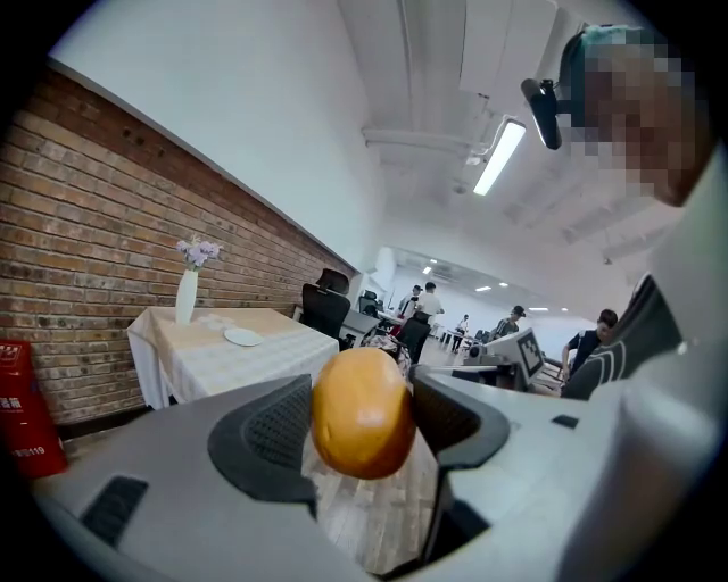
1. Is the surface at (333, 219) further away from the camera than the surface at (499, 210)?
No.
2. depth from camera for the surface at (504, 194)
2.20 m.
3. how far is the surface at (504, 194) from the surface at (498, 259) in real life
1.25 m.
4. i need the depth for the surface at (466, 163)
1.46 m.
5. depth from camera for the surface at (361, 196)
2.13 m.
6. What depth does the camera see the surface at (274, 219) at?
1.17 m.
